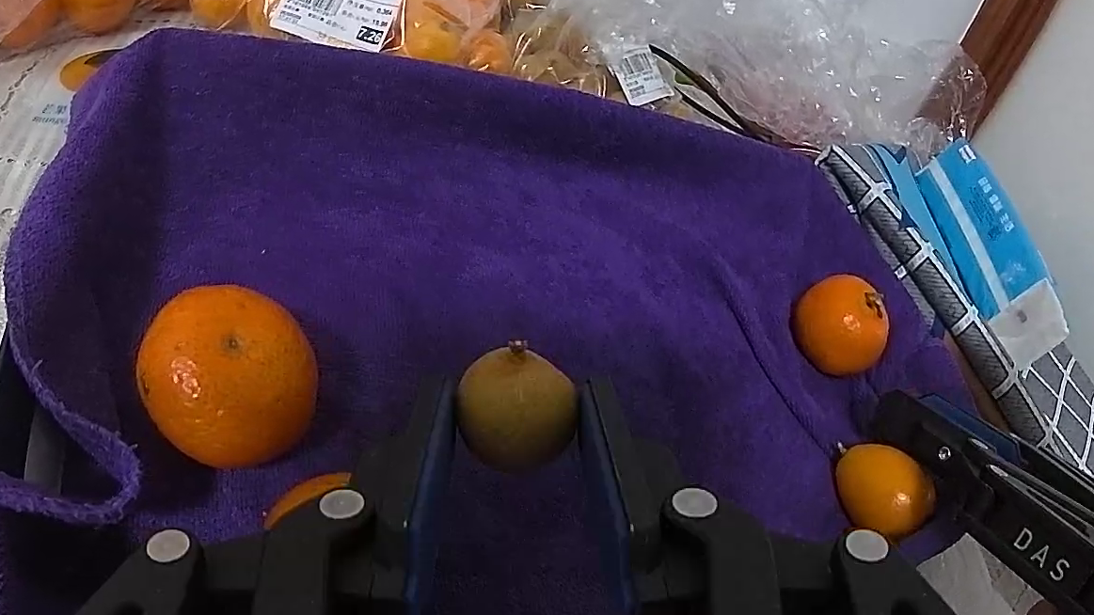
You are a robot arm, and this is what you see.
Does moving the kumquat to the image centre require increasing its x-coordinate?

no

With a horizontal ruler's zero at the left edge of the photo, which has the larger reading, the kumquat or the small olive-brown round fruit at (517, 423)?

the kumquat

